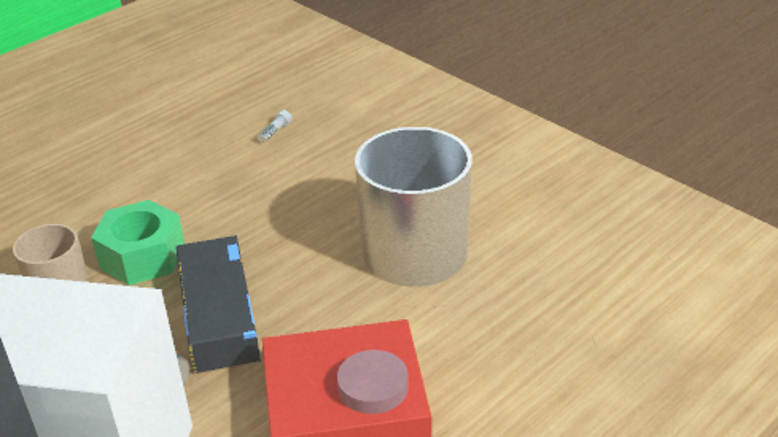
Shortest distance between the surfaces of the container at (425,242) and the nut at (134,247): 9.2 centimeters
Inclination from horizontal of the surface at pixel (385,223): 89 degrees
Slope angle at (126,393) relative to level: 90 degrees
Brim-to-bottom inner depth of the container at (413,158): 5.4 centimeters
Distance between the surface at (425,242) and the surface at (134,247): 14.3 centimeters
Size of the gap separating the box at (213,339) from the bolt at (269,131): 10.6 centimeters
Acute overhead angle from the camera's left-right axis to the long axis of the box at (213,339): 77 degrees
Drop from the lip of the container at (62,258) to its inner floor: 2.2 centimeters
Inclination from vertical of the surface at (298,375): 90 degrees
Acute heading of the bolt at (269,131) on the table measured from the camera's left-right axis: 61 degrees
